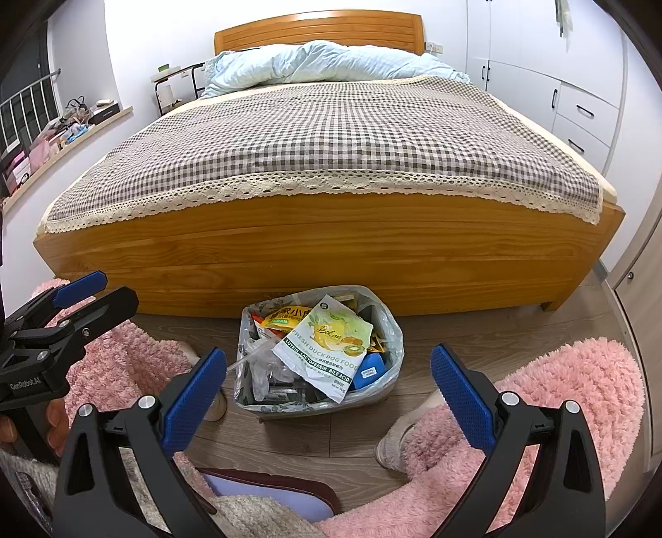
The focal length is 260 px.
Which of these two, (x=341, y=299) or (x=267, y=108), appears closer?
(x=341, y=299)

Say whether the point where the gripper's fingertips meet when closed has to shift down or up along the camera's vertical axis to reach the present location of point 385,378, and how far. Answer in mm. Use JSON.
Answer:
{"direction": "down", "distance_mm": 123}

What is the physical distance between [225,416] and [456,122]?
84.4cm

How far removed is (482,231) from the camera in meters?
0.375

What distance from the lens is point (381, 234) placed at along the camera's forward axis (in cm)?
39.4

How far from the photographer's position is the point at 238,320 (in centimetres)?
67.9

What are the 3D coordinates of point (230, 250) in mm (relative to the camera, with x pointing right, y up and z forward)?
(-174, 42, 426)

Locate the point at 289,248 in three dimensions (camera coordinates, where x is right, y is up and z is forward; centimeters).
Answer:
(-6.6, 4.4, 42.1)

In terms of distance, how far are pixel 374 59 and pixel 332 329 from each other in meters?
1.129

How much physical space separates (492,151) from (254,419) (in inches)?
27.77

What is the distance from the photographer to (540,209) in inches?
12.37

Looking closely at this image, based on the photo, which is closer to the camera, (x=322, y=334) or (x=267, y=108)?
(x=322, y=334)

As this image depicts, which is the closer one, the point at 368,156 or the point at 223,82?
the point at 368,156

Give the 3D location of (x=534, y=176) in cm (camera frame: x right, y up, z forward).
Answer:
(32.9, 15.8, 28.8)

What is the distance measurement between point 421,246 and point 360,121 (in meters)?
0.237

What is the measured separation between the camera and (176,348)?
0.406 m

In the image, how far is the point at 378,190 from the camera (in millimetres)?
329

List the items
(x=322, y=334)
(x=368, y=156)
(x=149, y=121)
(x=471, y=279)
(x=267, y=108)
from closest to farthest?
(x=368, y=156) → (x=322, y=334) → (x=471, y=279) → (x=267, y=108) → (x=149, y=121)

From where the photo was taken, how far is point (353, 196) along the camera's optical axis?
343mm

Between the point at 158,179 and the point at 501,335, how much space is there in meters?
0.875

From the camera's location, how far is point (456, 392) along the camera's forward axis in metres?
0.094

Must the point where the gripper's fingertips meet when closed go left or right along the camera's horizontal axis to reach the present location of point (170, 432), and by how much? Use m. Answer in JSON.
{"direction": "left", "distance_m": 0.056}

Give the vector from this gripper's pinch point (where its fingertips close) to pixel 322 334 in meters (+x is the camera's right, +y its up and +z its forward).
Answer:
(-0.012, -0.064, 0.295)

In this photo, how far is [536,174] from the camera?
0.941ft

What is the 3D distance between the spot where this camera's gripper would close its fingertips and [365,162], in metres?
0.265

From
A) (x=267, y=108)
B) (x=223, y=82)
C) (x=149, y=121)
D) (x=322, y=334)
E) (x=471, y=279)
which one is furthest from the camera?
(x=149, y=121)

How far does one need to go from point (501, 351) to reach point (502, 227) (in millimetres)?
386
